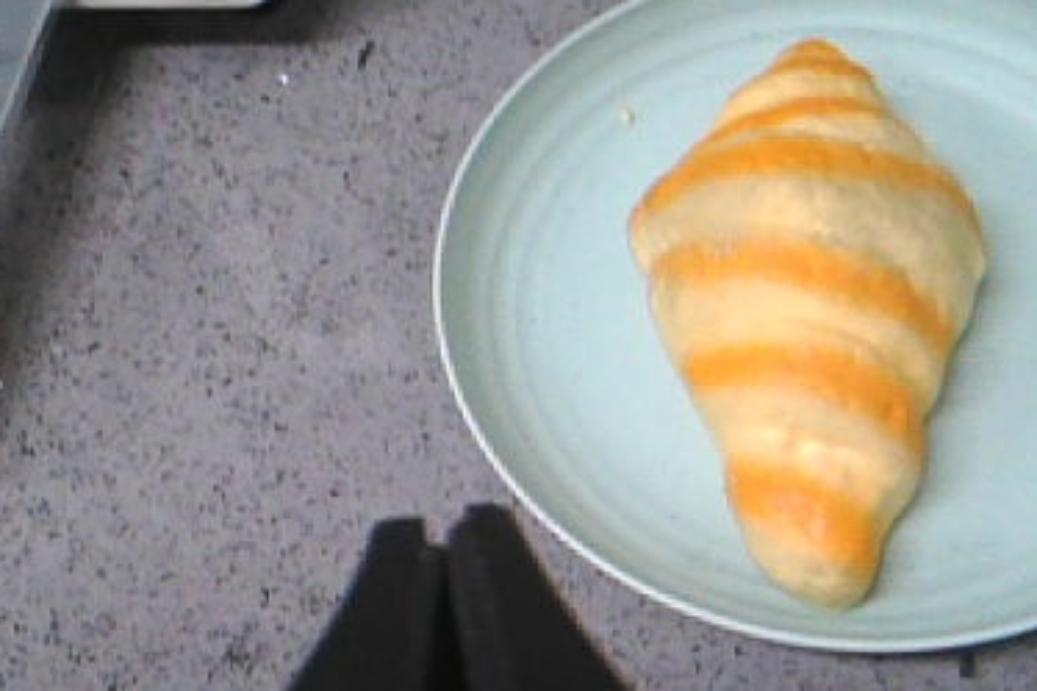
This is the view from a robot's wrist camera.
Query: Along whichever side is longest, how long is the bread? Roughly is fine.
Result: around 11 cm
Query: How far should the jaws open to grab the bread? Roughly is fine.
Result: around 8 cm
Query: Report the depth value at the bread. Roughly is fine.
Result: around 31 cm
